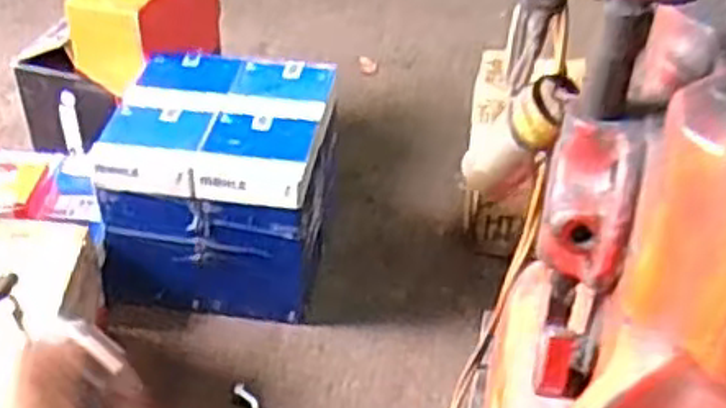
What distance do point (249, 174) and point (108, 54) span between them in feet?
0.971

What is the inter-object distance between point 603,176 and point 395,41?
132.9 centimetres

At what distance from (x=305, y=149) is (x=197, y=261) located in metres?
0.175

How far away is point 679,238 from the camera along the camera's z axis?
0.322 meters

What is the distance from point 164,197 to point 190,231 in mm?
49

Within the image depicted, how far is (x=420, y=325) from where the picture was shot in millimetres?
1138

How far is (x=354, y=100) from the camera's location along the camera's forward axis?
1.430 metres

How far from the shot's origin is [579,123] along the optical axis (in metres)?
0.360

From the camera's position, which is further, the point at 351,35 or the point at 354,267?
the point at 351,35

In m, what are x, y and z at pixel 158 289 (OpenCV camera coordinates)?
(-0.241, 0.100, 1.090)

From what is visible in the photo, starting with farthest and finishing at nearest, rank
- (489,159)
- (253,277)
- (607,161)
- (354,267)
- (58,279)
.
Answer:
(354,267), (253,277), (58,279), (489,159), (607,161)

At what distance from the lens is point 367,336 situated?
3.655ft

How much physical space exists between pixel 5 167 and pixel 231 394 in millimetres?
401

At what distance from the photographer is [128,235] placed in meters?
1.054

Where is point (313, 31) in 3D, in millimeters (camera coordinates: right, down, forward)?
(-90, -298, 1675)

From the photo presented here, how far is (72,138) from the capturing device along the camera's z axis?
1.251m

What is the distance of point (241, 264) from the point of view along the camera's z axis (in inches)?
41.93

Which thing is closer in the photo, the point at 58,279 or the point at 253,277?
the point at 58,279

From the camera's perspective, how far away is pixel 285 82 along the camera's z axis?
1.133 metres

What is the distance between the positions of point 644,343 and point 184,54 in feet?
3.047

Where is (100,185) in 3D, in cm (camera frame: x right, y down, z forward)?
(-28.9, -2.0, 101.7)

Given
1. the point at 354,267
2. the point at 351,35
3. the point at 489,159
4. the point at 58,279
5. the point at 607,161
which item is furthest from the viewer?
the point at 351,35

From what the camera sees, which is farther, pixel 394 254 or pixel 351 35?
pixel 351 35
